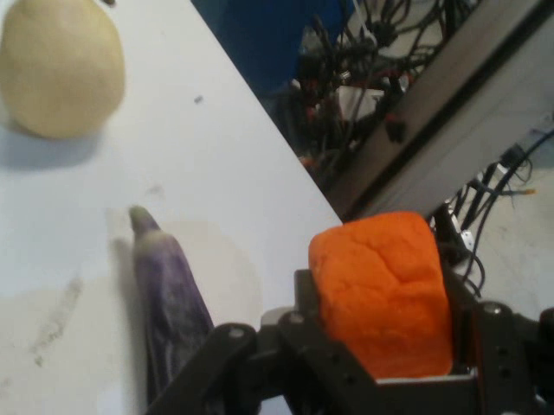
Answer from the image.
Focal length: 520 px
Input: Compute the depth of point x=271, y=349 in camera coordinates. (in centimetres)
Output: 13.5 cm.
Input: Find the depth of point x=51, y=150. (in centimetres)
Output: 30.9 cm.
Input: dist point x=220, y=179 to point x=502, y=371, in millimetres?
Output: 258 mm.
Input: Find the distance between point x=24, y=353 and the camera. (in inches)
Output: 9.8 in.
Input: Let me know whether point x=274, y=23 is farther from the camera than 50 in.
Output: No.
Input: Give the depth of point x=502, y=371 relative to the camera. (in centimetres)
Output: 10.8 cm.
